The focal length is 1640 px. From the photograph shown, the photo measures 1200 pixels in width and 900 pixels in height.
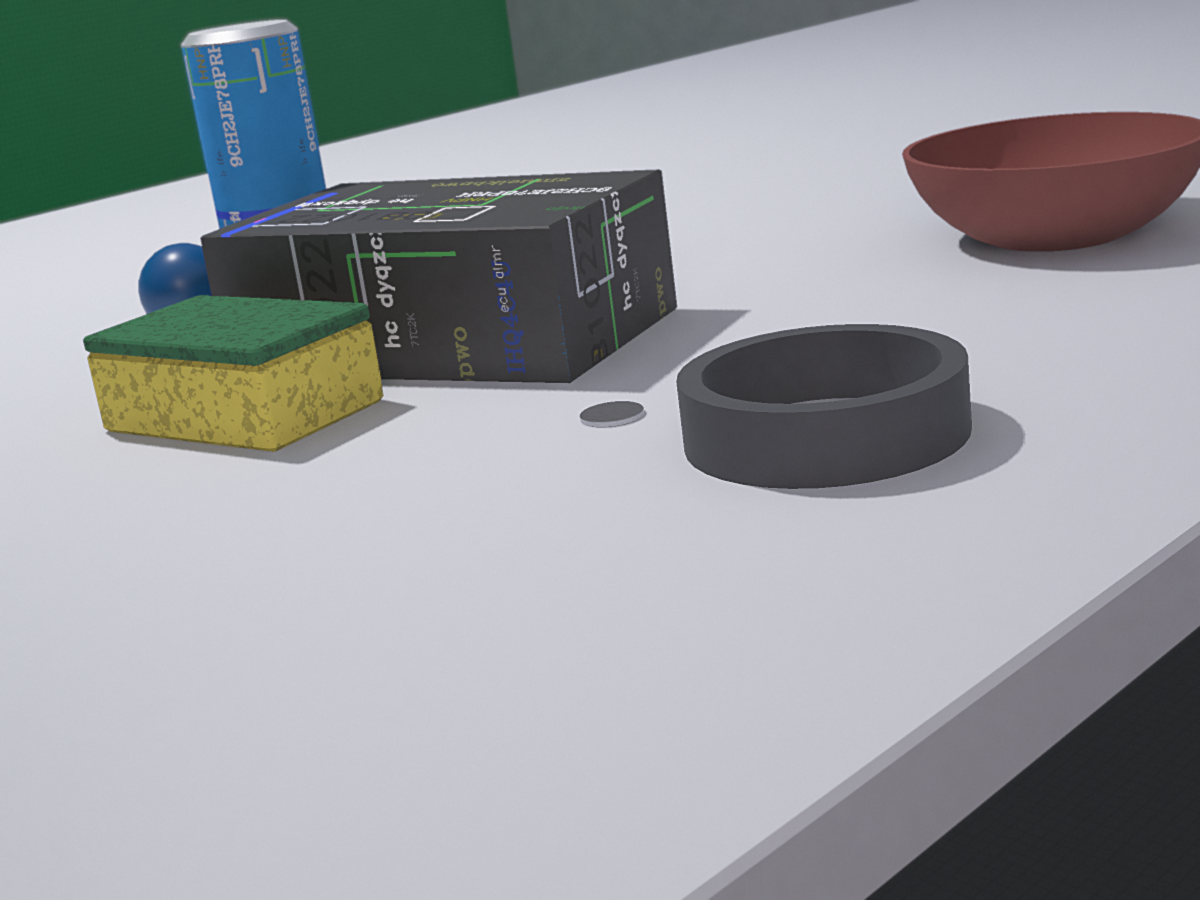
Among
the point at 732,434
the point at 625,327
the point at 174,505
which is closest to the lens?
the point at 732,434

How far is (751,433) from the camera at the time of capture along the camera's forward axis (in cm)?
48.7

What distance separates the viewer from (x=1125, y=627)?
0.404 meters

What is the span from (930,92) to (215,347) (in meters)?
0.760

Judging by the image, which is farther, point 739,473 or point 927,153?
point 927,153

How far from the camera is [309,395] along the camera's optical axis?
59.3 centimetres

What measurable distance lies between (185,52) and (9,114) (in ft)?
9.355

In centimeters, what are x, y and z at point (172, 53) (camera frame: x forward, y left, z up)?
(367.1, 95.8, 88.9)

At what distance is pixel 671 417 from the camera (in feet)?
1.852

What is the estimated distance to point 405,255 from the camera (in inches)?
24.78

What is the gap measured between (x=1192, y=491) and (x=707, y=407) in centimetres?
14.0

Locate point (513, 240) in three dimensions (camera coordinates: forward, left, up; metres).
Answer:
(0.606, 0.032, 0.078)

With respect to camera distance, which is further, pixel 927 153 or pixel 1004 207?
pixel 927 153

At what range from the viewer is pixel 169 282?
746 mm

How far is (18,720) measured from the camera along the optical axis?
0.405m

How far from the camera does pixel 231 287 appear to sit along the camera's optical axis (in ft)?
2.207

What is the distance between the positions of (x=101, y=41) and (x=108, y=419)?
3.141m
